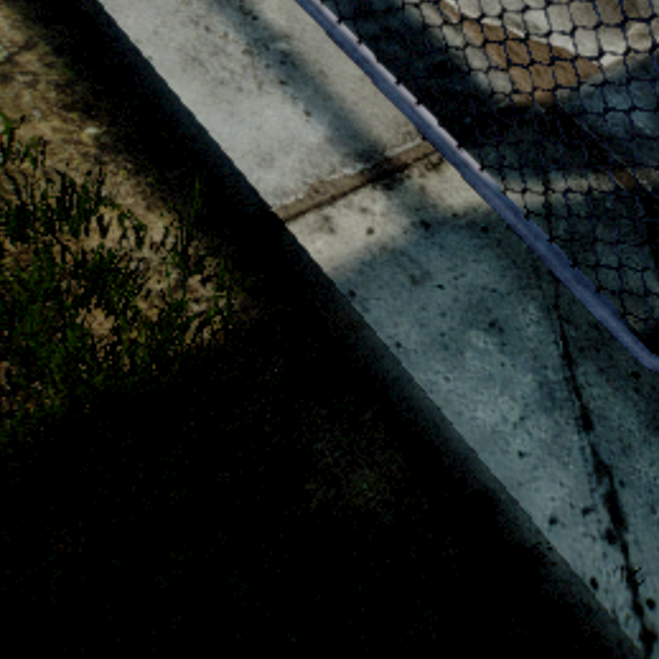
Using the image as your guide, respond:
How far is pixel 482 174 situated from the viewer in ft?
8.48

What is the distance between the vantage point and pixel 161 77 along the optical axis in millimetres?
2649

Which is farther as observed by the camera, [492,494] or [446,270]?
[446,270]

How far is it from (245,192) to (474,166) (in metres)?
0.74

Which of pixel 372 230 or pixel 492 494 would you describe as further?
pixel 372 230

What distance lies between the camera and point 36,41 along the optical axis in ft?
9.18

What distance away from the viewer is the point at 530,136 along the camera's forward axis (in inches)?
121

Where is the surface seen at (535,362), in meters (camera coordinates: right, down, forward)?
(0.64, 0.09, 2.50)

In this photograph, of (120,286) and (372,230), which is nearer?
(120,286)

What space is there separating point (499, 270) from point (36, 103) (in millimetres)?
1594

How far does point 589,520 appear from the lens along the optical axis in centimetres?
228

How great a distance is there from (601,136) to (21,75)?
2204 mm

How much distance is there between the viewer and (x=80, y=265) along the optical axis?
2.30 m

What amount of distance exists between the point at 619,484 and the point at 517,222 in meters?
0.83

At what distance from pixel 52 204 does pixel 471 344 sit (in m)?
1.25

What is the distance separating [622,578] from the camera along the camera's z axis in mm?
2214

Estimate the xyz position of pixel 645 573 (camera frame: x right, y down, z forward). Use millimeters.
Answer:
(853, 635, 2246)

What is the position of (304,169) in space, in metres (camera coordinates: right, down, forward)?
(-0.08, -0.53, 2.62)

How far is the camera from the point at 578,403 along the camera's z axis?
2.47 meters

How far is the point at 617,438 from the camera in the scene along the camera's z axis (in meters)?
2.45

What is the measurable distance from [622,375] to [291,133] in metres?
1.34
